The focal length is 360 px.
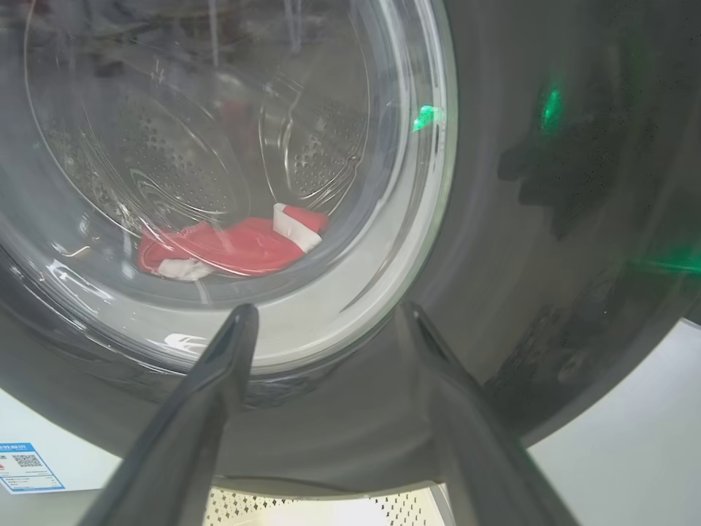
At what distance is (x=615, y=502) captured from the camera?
1.632 feet

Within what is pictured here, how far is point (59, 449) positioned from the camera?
366 millimetres

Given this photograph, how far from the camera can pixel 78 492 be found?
17.02 inches

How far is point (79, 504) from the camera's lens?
43.1 centimetres

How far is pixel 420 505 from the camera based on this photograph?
407mm

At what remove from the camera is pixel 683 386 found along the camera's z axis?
68.2cm
